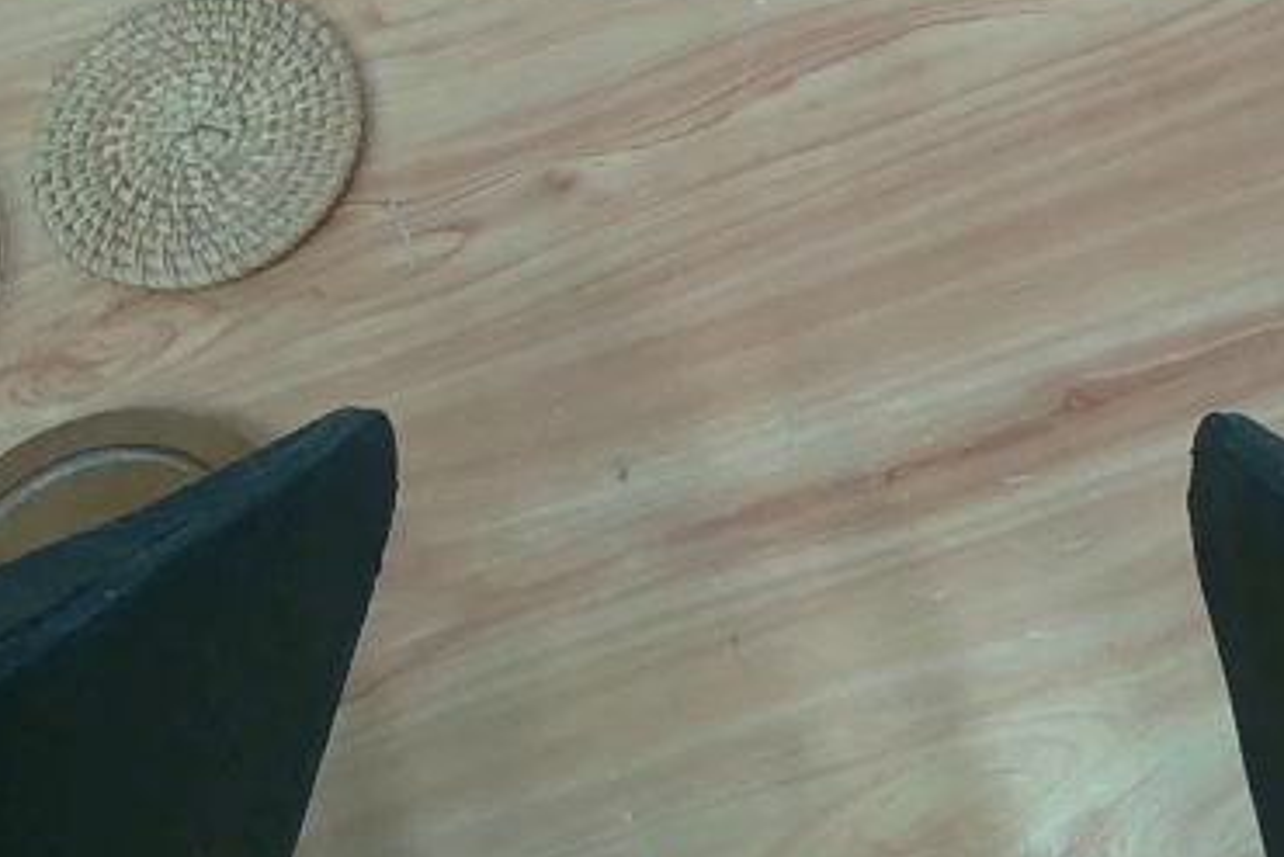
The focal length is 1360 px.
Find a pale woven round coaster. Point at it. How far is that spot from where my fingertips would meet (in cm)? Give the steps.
Where the fingertips would meet: pixel (785, 450), depth ≈ 14.9 cm
Pale woven round coaster: pixel (203, 126), depth ≈ 39.4 cm
Forward = object depth − fingertip depth = 39.4 − 14.9 = 24.5 cm
Right of the fingertips ≈ -18.1 cm
Down from the fingertips ≈ -6.2 cm
Total distance = √(forward² + right² + down²) = √(24.5² + (-18.1)² + (-6.2)²) = 31.1 cm
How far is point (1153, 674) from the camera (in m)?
0.338
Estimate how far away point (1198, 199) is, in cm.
38.6
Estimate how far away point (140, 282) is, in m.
0.376
